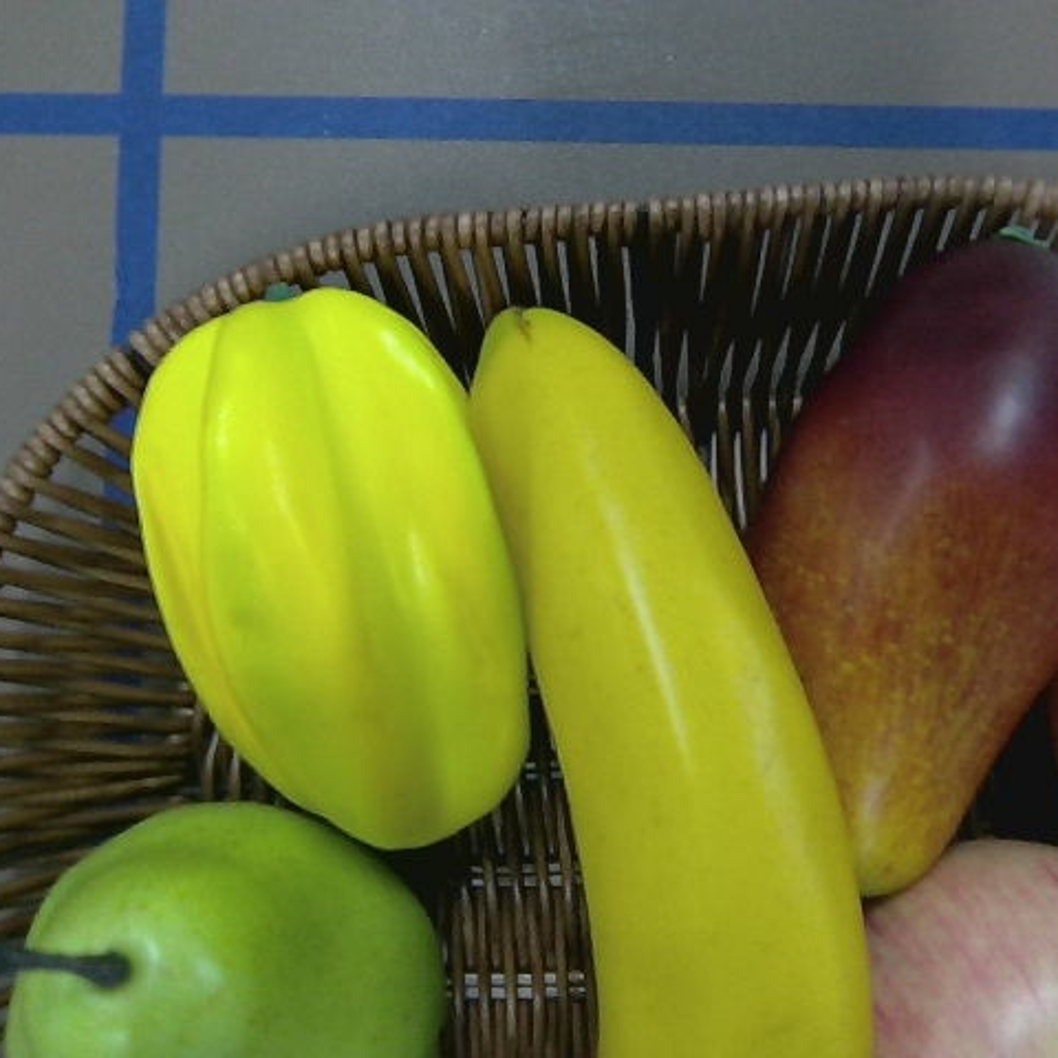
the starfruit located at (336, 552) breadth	5.9 cm
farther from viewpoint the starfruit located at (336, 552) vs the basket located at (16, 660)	the basket
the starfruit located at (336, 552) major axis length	10.0 cm
